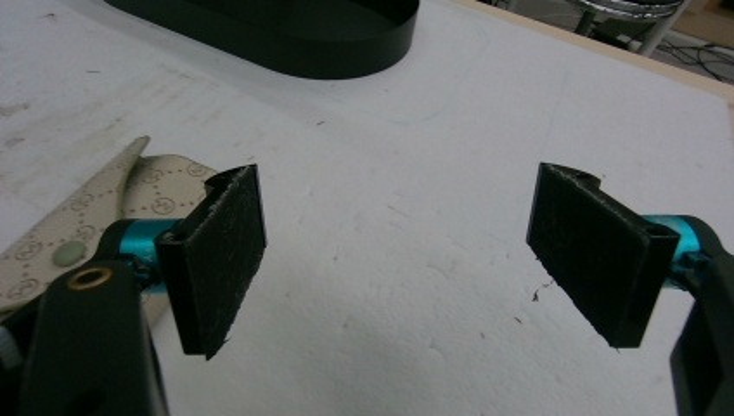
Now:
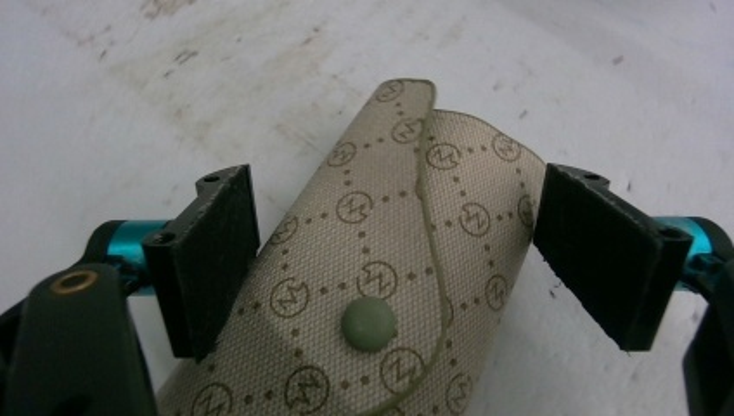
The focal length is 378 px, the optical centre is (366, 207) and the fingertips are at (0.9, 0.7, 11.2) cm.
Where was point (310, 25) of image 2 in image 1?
[114, 117]
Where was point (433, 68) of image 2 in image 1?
[195, 137]
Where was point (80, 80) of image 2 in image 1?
out of view
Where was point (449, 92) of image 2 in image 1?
[201, 150]
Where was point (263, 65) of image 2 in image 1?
[74, 143]
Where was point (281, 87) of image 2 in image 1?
[84, 156]
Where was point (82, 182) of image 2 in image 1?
out of view
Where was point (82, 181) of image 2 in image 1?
out of view
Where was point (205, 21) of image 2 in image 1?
[34, 119]
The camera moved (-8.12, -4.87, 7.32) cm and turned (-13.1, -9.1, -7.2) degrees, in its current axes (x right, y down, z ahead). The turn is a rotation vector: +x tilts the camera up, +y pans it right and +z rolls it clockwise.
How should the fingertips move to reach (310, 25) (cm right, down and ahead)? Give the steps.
Match in image 1: (114, 117)
Lens distortion: small
With the camera's turn undone = (114, 117) rotated by (13.1, 9.1, 7.2) degrees = (193, 3)
Parallax in x = 193 - 310 = -117 px
Pixels from centre = 193 - 366 = -173 px
Depth = (focal length × move right - pixels from centre × move ahead) / parallax = (378 × (-8.12) - (-173) × 7.32) / (-117) = (-3069.36 - (-1266.36)) / (-117) = -1803 / (-117) = 15.4 cm
Right of the camera = (x - centre x) × depth / focal length = (310 - 366) × 15.4 / 378 = -2.3 cm
Down from the camera = (y - centre y) × depth / focal length = (25 - 207) × 15.4 / 378 = -7.4 cm
From the fingertips = (right, down, depth) - fingertips = (-2.3, -7.4, 15.4) - (0.9, 0.7, 11.2) = (-3.2, -8.1, 4.2) cm
Between the fingers? no
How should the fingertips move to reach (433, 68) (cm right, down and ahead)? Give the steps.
Match in image 1: (195, 137)
Lens distortion: small
With the camera's turn undone = (195, 137) rotated by (13.1, 9.1, 7.2) degrees = (269, 31)
Parallax in x = 269 - 433 = -164 px
Pixels from centre = 269 - 366 = -97 px
Depth = (focal length × move right - pixels from centre × move ahead) / parallax = (378 × (-8.12) - (-97) × 7.32) / (-164) = (-3069.36 - (-710.04)) / (-164) = -2359.32 / (-164) = 14.4 cm
Right of the camera = (x - centre x) × depth / focal length = (433 - 366) × 14.4 / 378 = 2.6 cm
Down from the camera = (y - centre y) × depth / focal length = (68 - 207) × 14.4 / 378 = -5.3 cm
From the fingertips = (right, down, depth) - fingertips = (2.6, -5.3, 14.4) - (0.9, 0.7, 11.2) = (1.7, -6.0, 3.2) cm
Between the fingers? no
